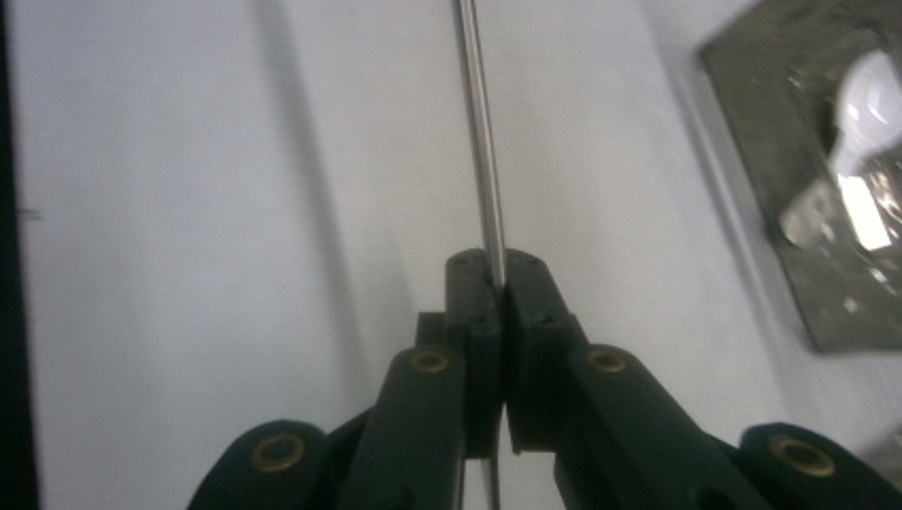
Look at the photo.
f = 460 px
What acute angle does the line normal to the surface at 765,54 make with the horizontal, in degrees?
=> 2
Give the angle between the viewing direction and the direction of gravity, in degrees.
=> 26
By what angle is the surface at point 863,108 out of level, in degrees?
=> 88
